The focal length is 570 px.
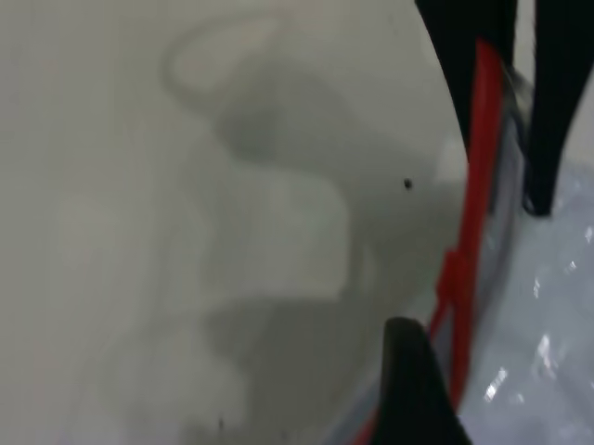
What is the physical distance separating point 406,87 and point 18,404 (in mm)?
241

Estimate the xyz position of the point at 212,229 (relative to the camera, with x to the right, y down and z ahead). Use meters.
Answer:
(-0.044, 0.000, 0.276)

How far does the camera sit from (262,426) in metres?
0.26

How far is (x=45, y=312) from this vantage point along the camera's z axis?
0.881 ft

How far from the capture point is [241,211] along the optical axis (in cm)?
27.8

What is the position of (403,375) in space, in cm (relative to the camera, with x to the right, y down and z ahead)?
(1.7, 2.6, 10.0)

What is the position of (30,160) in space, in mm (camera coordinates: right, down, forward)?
(-134, -34, 281)

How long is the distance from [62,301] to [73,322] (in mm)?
11

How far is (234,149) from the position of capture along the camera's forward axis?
0.28 m

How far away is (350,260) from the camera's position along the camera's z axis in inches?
10.84

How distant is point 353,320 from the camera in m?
0.27

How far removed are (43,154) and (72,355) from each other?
99mm

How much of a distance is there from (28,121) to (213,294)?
12.7 cm

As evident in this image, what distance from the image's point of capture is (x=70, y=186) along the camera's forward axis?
0.28 m

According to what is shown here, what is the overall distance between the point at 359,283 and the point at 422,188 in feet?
0.19

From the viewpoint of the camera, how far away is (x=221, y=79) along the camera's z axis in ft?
0.96

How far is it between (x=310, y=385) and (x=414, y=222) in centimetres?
9.3

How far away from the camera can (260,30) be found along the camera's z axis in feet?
0.97
